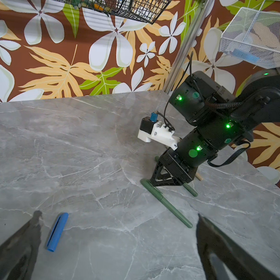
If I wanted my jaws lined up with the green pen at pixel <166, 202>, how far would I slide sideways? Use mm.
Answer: Centering the tool tip on the green pen at pixel <166, 202> calls for a sideways translation of 116 millimetres to the right.
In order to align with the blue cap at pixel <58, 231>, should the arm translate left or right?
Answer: With the gripper as reference, the blue cap at pixel <58, 231> sits to the left.
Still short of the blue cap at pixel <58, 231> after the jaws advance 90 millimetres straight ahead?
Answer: Yes.
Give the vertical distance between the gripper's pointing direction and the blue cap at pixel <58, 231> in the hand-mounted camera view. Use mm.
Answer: Seen from the wrist camera, the blue cap at pixel <58, 231> sits off the gripper axis vertically, at 167 millimetres down.
